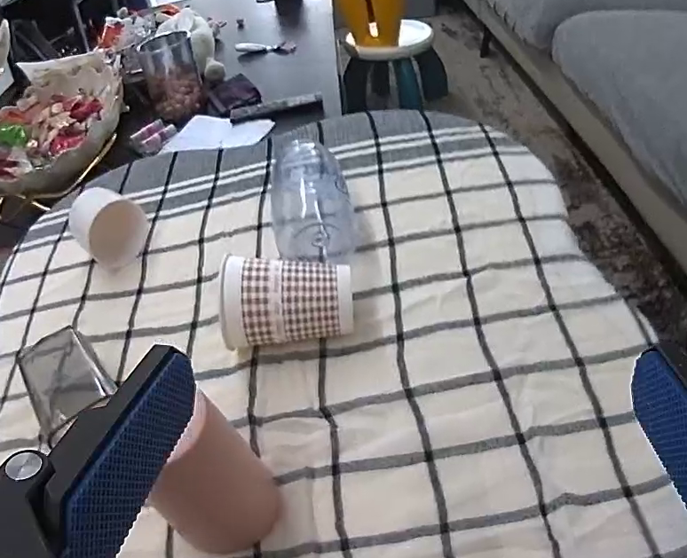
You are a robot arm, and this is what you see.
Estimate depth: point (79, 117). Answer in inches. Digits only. 31
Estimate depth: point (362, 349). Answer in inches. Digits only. 16
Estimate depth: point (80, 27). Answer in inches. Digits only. 93
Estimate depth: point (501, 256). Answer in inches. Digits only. 17
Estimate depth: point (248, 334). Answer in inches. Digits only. 15
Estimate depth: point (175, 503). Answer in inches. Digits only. 10
